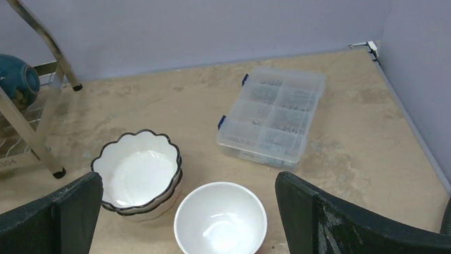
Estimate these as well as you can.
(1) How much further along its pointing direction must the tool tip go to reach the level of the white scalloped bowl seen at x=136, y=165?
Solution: 20.2cm
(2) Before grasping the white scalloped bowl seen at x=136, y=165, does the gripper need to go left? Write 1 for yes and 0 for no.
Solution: 1
